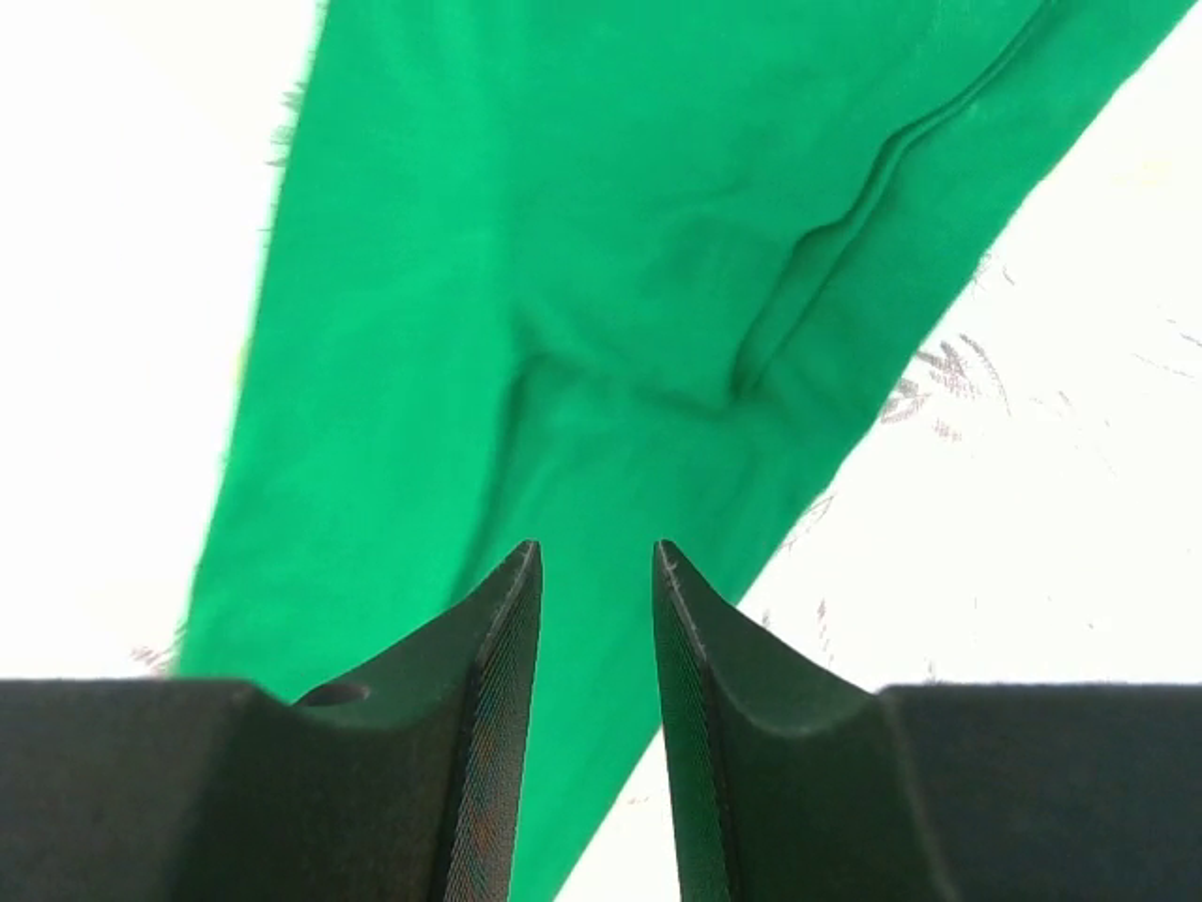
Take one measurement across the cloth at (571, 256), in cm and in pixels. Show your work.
Real size: about 23.8 cm
Opposite edges: (311, 70), (846, 454)
Size in the image = sqrt((846 - 311)^2 + (454 - 70)^2) = 659 px
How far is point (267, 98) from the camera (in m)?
0.289
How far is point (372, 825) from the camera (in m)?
0.053
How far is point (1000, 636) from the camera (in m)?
0.230
